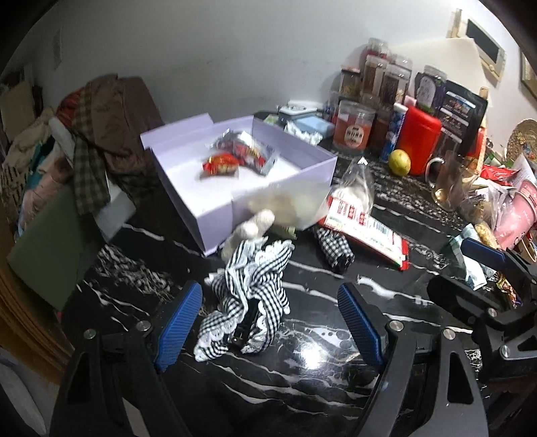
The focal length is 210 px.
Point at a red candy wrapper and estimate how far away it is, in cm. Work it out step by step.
Pixel: (218, 164)
Endpoints: (202, 164), (239, 163)
Size in the image = √((239 − 202)² + (164 − 163)²) = 37 px
True size ≈ 5.7 cm
Distance = focal length × true size / size in the image = 210 × 5.7 / 37 = 32.4 cm
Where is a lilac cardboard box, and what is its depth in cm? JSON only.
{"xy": [205, 202], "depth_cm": 28.3}
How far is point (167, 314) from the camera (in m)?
0.078
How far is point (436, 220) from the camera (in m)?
0.289
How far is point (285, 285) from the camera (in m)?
0.206
